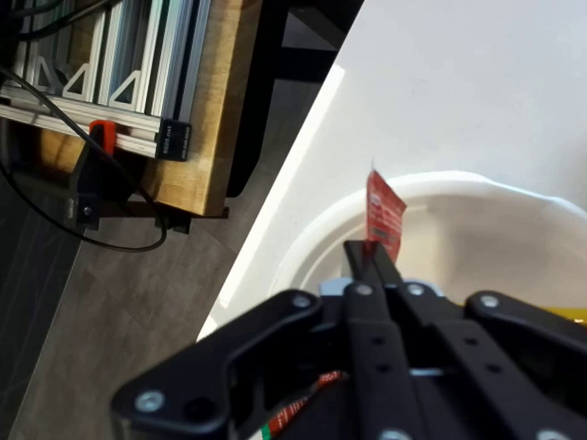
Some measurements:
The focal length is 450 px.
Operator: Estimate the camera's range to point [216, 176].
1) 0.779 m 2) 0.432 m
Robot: 2
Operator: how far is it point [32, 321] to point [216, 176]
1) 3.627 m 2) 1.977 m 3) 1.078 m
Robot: 2
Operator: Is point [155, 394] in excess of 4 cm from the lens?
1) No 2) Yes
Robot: 2
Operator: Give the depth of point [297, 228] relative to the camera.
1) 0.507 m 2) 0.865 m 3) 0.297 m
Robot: 3
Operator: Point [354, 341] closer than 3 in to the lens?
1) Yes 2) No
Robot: 2
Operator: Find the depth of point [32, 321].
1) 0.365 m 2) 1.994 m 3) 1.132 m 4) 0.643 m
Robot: 2
